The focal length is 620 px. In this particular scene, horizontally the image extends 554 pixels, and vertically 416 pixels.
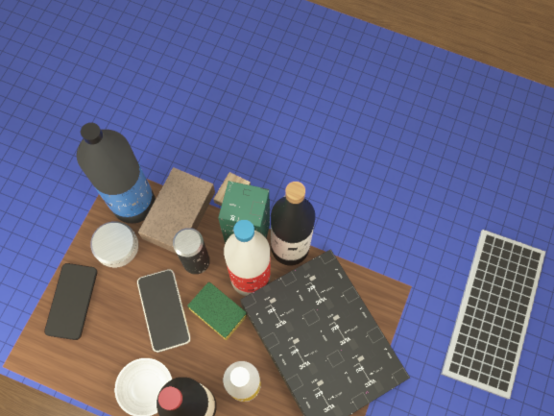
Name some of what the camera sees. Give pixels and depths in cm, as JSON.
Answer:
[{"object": "bowl", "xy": [140, 386], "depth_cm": 112.6}, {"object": "box", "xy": [324, 341], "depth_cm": 110.5}, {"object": "sponge", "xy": [217, 310], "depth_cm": 114.6}]

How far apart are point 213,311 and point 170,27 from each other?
2.149ft

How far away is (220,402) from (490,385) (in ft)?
1.626

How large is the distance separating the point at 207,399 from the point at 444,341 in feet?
1.541

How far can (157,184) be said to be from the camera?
1.267 meters

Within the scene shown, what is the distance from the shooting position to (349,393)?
3.524 feet

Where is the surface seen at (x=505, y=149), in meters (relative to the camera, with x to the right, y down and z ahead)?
(0.484, -0.124, 1.302)

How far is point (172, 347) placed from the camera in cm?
114.8

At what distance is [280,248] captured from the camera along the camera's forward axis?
111.8cm

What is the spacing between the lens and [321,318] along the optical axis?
1.119m

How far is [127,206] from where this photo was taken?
114.9 centimetres

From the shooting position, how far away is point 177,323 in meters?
1.162

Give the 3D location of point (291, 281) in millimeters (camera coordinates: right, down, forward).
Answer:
(27, 135, 1143)

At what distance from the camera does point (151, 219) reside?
3.914 ft

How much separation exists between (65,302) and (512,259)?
863mm
